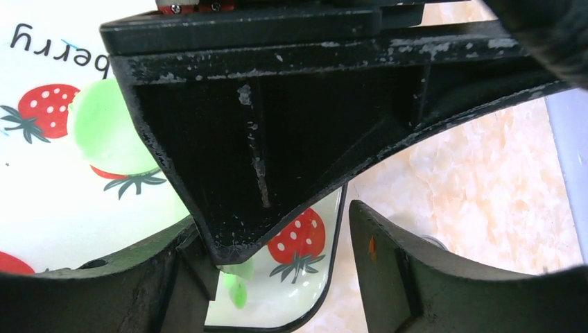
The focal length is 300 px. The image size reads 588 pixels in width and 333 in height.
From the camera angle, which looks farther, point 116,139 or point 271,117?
point 116,139

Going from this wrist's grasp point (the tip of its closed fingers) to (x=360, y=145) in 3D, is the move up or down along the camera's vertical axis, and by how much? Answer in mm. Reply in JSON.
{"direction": "up", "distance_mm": 27}

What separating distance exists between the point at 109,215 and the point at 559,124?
46.8 cm

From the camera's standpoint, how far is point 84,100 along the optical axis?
0.576ft

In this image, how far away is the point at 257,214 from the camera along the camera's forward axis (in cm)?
9.5

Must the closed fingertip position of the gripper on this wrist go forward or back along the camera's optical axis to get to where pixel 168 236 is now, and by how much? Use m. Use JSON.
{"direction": "back", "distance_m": 0.051}

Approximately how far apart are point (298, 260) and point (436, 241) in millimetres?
142

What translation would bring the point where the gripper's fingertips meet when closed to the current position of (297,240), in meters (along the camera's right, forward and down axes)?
(0.007, 0.085, 0.036)

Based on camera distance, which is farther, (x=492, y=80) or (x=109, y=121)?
(x=109, y=121)

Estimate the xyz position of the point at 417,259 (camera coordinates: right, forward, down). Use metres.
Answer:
(0.033, 0.081, 0.025)

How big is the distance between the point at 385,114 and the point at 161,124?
5.4 centimetres

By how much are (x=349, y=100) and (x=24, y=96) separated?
0.20 m

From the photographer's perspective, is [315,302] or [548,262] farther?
[548,262]

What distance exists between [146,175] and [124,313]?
154 millimetres

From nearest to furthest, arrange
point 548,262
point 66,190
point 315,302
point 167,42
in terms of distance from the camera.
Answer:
point 167,42
point 66,190
point 315,302
point 548,262

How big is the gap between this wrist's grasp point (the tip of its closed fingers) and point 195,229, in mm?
53

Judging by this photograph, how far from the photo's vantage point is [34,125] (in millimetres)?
179

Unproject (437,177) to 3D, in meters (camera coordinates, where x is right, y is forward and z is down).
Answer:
(0.138, 0.288, 0.009)

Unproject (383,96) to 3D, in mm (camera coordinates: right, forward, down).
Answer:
(21, 72, -17)

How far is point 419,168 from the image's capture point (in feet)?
0.92

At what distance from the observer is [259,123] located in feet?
0.23

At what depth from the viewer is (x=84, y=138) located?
177 millimetres

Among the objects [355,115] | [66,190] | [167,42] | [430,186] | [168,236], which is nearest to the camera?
[167,42]

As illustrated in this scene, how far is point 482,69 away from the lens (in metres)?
0.07

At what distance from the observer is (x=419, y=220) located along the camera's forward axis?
279 millimetres

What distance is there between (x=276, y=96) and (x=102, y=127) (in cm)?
15.9

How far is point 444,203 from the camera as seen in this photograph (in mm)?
290
